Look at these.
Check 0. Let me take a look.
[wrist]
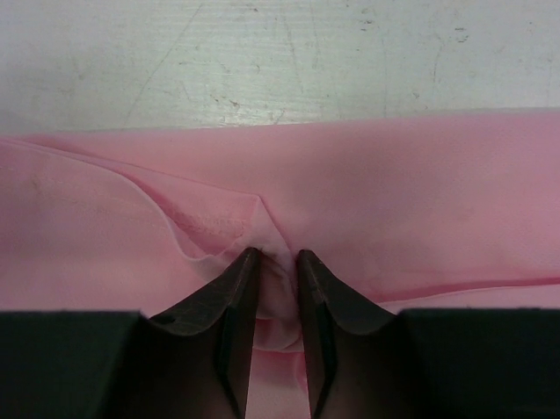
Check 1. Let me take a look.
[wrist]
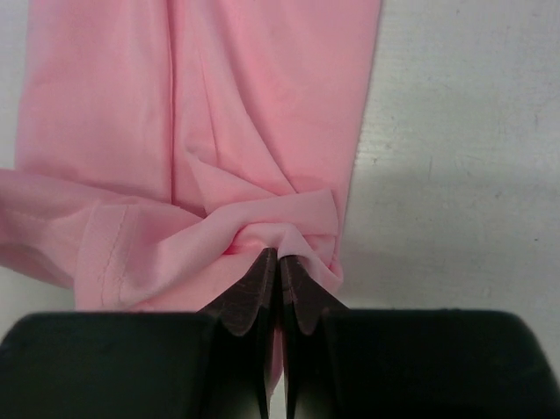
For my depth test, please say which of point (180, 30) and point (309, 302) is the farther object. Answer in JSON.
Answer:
{"estimate": "point (180, 30)"}
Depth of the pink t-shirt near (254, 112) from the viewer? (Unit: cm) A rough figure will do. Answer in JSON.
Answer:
{"estimate_cm": 19}
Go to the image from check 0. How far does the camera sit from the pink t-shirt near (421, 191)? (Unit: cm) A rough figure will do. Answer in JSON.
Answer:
{"estimate_cm": 14}
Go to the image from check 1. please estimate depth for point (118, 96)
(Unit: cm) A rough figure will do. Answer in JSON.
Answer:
{"estimate_cm": 20}
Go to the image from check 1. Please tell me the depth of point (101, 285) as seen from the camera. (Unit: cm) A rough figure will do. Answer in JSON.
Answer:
{"estimate_cm": 18}
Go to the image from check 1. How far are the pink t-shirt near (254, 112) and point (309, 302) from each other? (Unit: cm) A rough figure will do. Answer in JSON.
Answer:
{"estimate_cm": 13}
